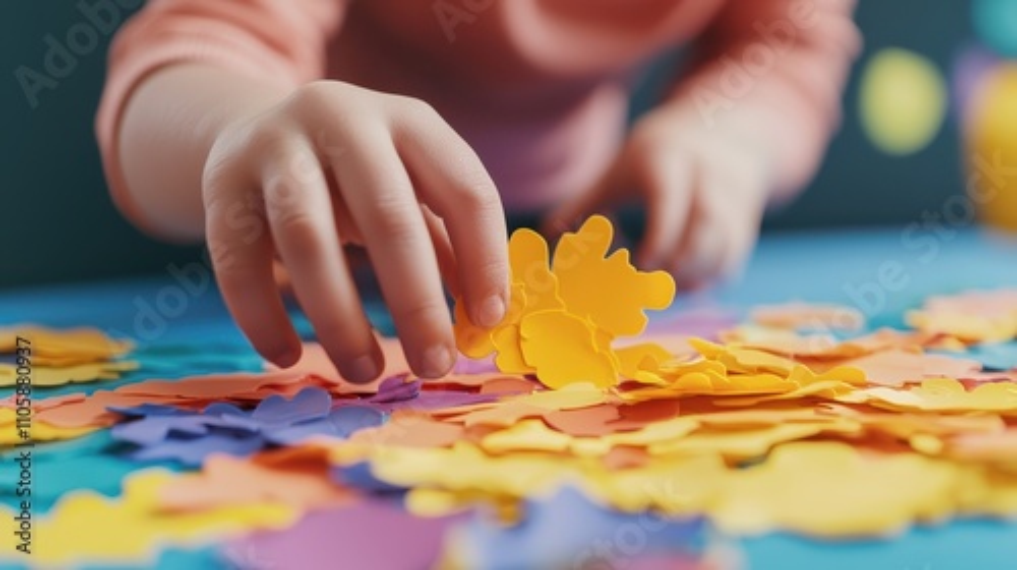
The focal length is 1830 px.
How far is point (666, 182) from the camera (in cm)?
55.8
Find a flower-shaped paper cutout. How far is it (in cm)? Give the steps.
Position in the image: (570, 312)
Endpoints: (456, 336), (674, 290)
Size in pixels = √((674 - 456)² + (336 - 290)²) = 223 px
Real size ≈ 4.8 cm
Depth = focal length · real size / size in pixels = 1830 · 4.8 / 223 = 39.4 cm
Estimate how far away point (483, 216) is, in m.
0.375
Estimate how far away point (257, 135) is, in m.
0.380
